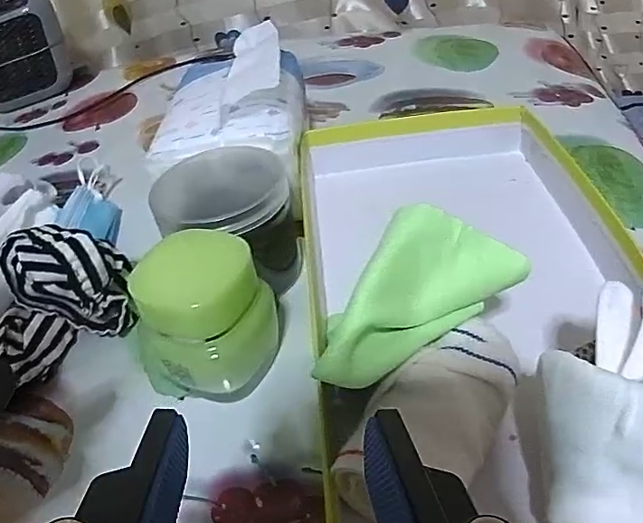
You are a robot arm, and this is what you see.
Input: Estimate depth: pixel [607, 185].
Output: 32.5 cm.
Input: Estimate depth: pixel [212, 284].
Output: 20.9 cm.
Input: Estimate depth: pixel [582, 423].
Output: 14.8 cm.
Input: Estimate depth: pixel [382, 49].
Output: 53.8 cm.
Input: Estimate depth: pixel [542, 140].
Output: 32.2 cm.
